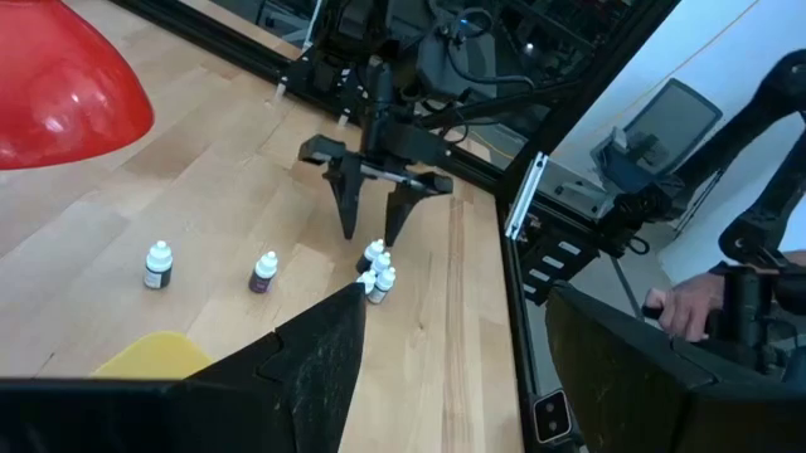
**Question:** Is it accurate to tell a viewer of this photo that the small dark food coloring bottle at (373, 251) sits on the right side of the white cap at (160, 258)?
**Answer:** Yes.

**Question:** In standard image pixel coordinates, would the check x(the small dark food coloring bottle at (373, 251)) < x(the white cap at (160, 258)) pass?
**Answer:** No.

